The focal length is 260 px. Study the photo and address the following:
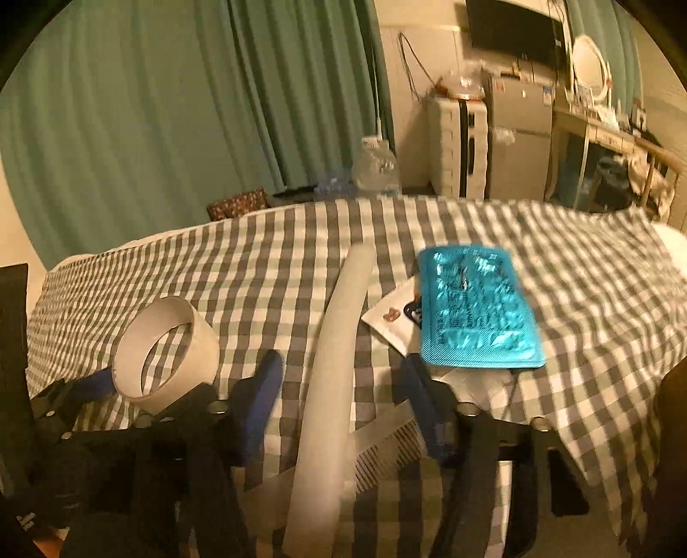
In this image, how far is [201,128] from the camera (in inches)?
40.46

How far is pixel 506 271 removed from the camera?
14.1 centimetres

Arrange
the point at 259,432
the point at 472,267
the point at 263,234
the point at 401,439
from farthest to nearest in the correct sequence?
the point at 263,234 → the point at 472,267 → the point at 401,439 → the point at 259,432

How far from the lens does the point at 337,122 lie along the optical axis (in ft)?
4.881

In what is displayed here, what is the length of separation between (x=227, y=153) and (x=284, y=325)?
4.998 ft

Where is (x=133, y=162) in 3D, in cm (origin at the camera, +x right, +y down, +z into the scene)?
(-77.0, -45.9, 65.5)

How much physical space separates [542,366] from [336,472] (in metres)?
0.109

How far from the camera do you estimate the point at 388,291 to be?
5.98 inches

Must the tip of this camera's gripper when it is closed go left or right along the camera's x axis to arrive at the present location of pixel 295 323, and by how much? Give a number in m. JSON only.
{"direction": "left", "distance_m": 0.029}

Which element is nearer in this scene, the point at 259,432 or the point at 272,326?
the point at 259,432

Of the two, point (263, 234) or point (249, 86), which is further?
point (249, 86)

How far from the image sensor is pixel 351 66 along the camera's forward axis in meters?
1.217

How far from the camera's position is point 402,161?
155.5cm

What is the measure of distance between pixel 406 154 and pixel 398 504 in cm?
176.2

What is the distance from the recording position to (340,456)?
0.302 ft

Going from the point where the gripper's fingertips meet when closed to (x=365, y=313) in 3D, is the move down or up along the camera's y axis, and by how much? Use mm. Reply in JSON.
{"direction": "up", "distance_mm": 22}

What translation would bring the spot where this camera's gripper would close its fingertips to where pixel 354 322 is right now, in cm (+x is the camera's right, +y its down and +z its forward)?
(0.5, -1.8, 1.0)

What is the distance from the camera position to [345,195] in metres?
1.292

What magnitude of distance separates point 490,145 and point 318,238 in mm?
1356

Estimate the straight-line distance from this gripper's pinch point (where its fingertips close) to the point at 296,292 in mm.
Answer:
59

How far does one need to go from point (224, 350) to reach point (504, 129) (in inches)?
57.97

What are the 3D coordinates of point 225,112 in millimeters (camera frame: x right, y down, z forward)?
(-690, -1019, 1185)

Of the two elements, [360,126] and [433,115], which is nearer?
[433,115]

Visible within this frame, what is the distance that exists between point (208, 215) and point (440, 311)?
4.466ft

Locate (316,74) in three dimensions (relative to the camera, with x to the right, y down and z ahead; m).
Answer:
(-0.173, -1.343, 1.264)

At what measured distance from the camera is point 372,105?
1368 millimetres

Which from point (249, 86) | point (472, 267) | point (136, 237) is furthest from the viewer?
point (249, 86)
